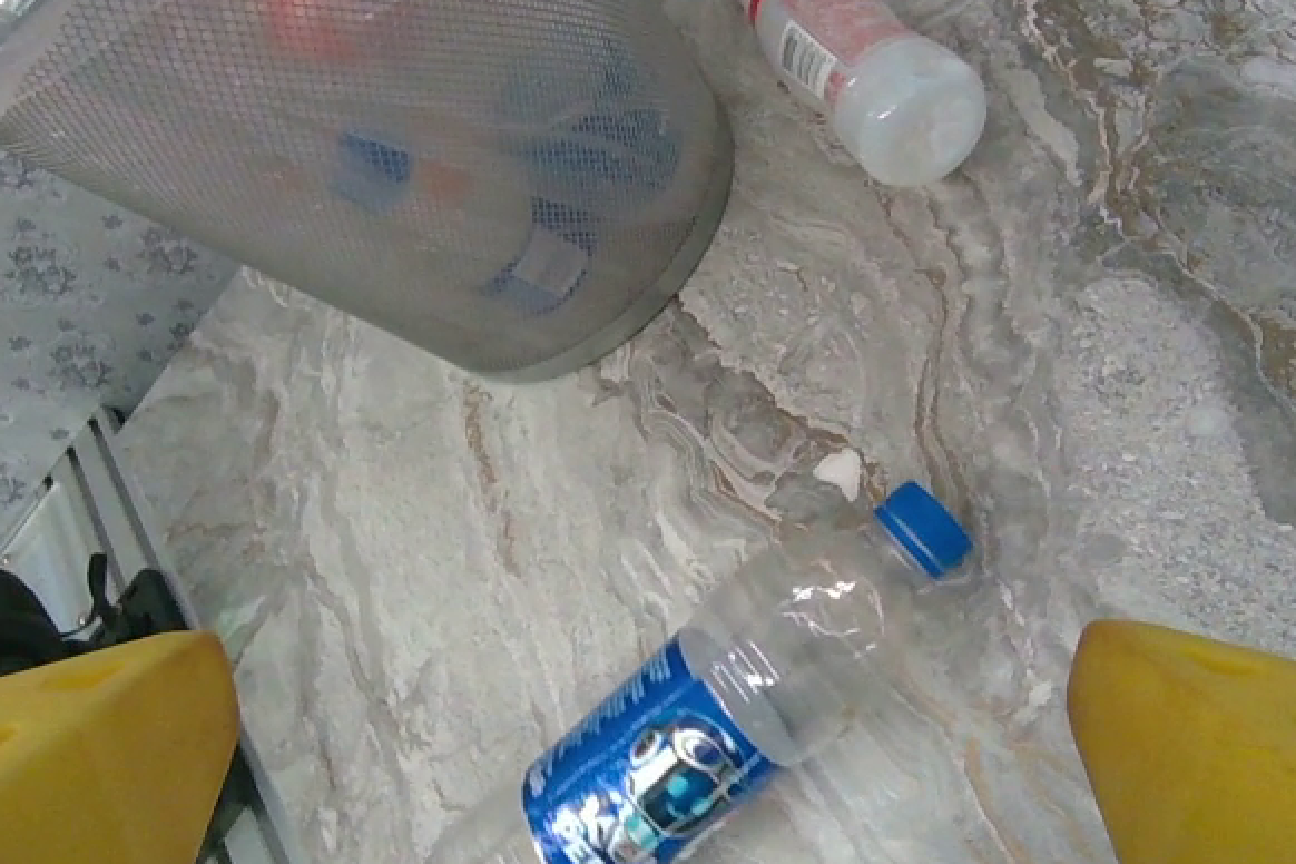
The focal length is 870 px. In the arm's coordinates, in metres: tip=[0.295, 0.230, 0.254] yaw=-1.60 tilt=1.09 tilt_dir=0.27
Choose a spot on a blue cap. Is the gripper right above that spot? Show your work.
Blue cap: pixel (920, 524)
Spot straight below the gripper: (1042, 809)
Gap right in the picture ≈ -0.010 m
Gap up in the picture ≈ 0.080 m
Picture right, in the arm's axes = (cos(yaw), sin(yaw)) = (cos(-1.60), sin(-1.60)) = (-0.029, -1.000)
Picture up, in the arm's axes = (-sin(yaw), cos(yaw)) = (1.000, -0.029)
Move = gap right × picture right + gap up × picture up = -0.010 × (-0.029, -1.000) + 0.080 × (1.000, -0.029) = (0.080, 0.008) m
Target = tip + move = (0.295, 0.230) + (0.080, 0.008) = (0.375, 0.238) m
Length of the move = √(0.080² + 0.008²) = 0.080 m
Lined up (within 0.02 m)? 0.080 ≥ 0.02, so no
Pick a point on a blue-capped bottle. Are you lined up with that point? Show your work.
Blue-capped bottle: pixel (758, 684)
Spot straight below the gripper: (1042, 809)
Gap right in the picture ≈ -0.073 m
Gap up in the picture ≈ 0.038 m
Picture right, in the arm's axes = (cos(yaw), sin(yaw)) = (cos(-1.60), sin(-1.60)) = (-0.029, -1.000)
Picture up, in the arm's axes = (-sin(yaw), cos(yaw)) = (1.000, -0.029)
Move = gap right × picture right + gap up × picture up = -0.073 × (-0.029, -1.000) + 0.038 × (1.000, -0.029) = (0.040, 0.072) m
Target = tip + move = (0.295, 0.230) + (0.040, 0.072) = (0.335, 0.302) m
Length of the move = √(0.040² + 0.072²) = 0.082 m
Lined up (within 0.02 m)? 0.082 ≥ 0.02, so no
